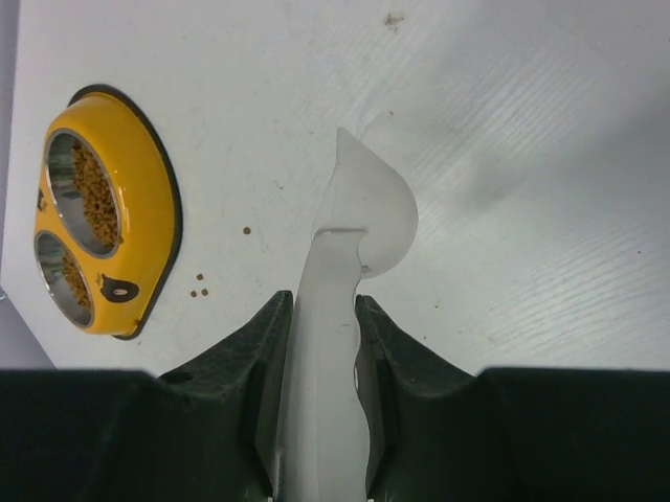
Prompt: Could you check if the surface at [456, 265] is closer to the camera than 160 mm? Answer yes or no.
Response: No

Prompt: Would the surface at [59, 100] be farther from the viewpoint than the surface at [289, 99]? Answer yes or no.
Response: Yes

Prompt: Check whether the distance from the camera to the surface at [545, 31] exceeds 100 mm. Answer yes or no.
Response: Yes

